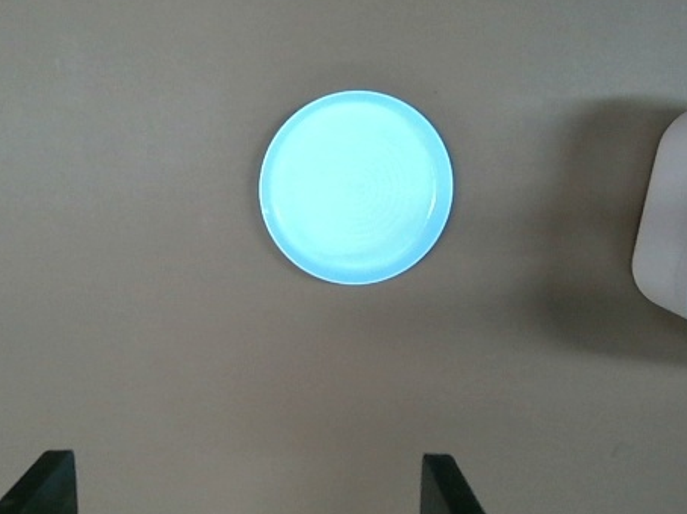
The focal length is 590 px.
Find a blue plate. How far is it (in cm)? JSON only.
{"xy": [356, 179], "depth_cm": 58.1}
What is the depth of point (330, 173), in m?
0.580
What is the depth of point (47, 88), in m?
0.578
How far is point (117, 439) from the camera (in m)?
0.635
